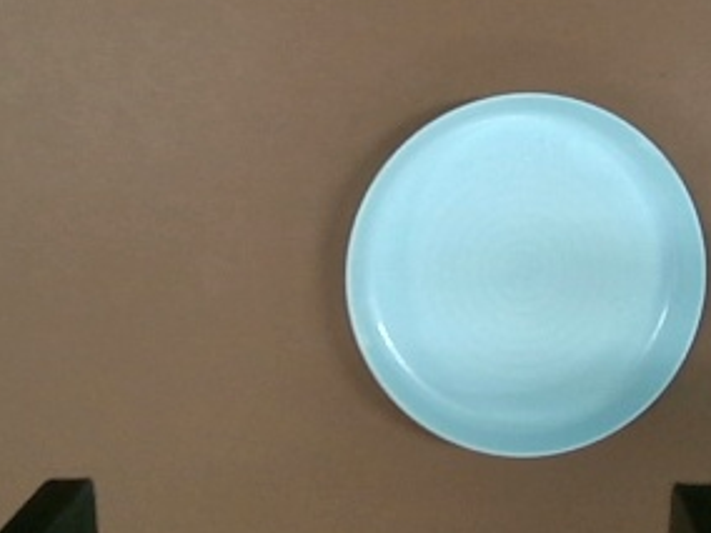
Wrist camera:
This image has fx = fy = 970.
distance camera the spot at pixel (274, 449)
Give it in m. Roughly 0.518 m.
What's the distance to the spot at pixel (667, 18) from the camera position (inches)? Around 19.6 in.
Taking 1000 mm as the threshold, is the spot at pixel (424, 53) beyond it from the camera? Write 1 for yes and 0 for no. 0
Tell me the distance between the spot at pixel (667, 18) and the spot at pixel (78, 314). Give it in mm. I get 343 mm.
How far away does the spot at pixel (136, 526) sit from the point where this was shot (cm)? Its depth is about 52.1 cm.
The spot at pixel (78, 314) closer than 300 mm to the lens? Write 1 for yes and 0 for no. 0
